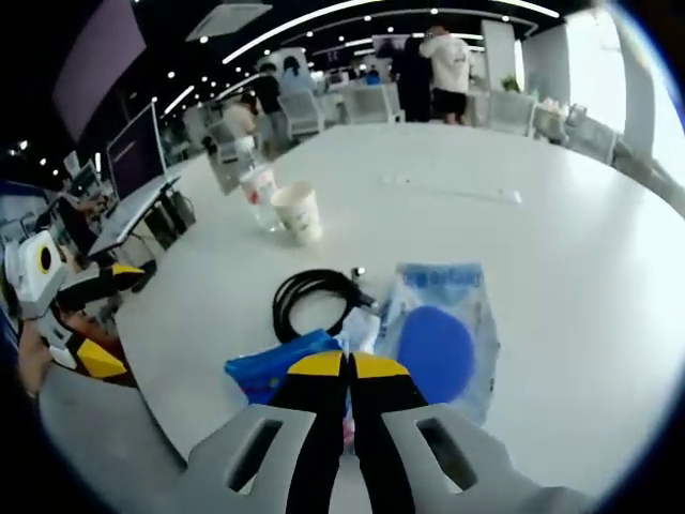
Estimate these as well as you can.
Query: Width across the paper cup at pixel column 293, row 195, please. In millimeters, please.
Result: Approximately 54 mm
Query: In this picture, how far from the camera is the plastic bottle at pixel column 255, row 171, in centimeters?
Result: Approximately 32.4 cm
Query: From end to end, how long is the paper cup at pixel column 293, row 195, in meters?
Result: Approximately 0.098 m
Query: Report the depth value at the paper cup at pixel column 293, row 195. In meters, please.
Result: Approximately 0.339 m
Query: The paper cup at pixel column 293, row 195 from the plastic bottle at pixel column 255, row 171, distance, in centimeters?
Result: Approximately 7.6 cm
